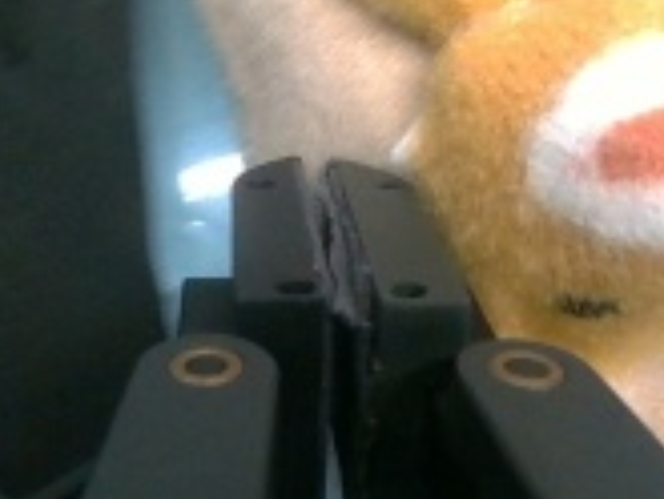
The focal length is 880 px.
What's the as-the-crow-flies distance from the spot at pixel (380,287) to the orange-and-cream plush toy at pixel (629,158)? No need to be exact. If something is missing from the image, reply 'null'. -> The distance is about 24 mm.
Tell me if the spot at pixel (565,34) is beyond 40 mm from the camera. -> Yes
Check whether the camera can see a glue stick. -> No
